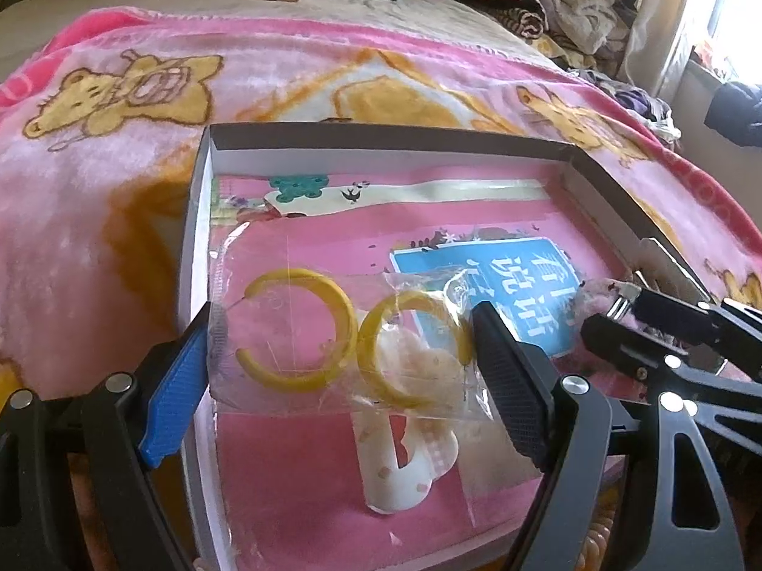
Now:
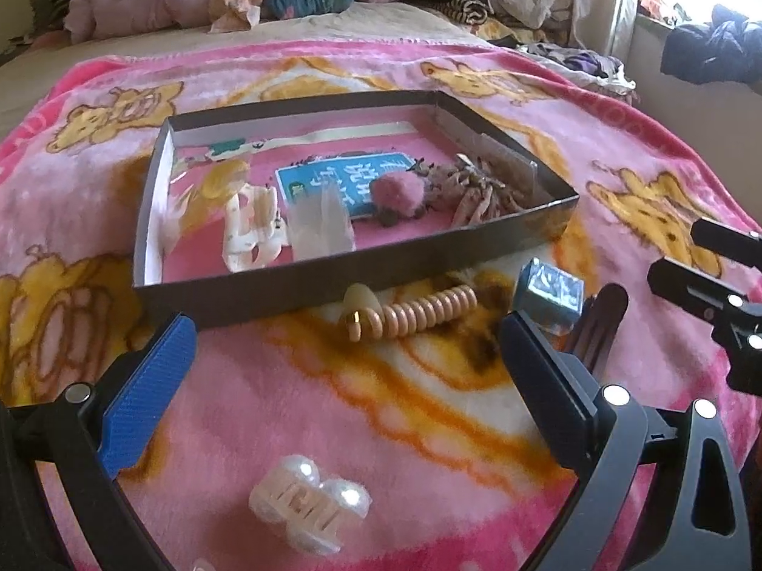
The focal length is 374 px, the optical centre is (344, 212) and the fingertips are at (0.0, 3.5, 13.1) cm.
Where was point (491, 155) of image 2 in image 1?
[649, 265]
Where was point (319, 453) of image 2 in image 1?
out of view
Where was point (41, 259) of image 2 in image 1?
out of view
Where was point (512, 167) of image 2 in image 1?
[679, 290]
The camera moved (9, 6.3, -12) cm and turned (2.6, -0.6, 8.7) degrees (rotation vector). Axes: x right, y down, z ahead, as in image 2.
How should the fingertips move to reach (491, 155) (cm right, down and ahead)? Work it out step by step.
Same point in image 1: (649, 265)
Lens distortion: too large to triangulate
Depth by eye ≈ 29.9 cm
Right of the camera ≈ 12.5 cm
Down from the camera ≈ -4.9 cm
From the fingertips = (right, down, depth) - fingertips = (12.5, -4.9, 29.9) - (0.0, 3.5, 13.1) = (12.5, -8.4, 16.8) cm
Between the fingers? no
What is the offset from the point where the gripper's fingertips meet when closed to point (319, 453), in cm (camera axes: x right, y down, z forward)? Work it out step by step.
Same point in image 1: out of view, so can't triangulate
Depth by eye ≈ 14.5 cm
Right of the camera ≈ -1.2 cm
Down from the camera ≈ 11.0 cm
From the fingertips = (right, down, depth) - fingertips = (-1.2, 11.0, 14.5) - (0.0, 3.5, 13.1) = (-1.2, 7.5, 1.4) cm
Between the fingers? no
